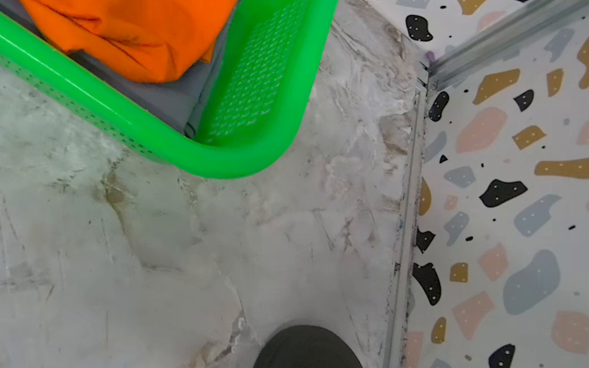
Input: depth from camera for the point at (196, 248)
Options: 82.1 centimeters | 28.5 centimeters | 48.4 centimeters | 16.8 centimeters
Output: 28.5 centimeters
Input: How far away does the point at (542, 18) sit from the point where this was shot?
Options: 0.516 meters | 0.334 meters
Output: 0.516 meters
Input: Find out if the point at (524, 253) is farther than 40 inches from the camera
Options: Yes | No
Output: No
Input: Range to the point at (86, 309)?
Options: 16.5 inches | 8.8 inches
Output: 8.8 inches
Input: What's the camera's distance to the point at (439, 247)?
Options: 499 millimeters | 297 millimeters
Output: 499 millimeters
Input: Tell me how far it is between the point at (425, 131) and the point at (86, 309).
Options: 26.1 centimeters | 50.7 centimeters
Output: 50.7 centimeters
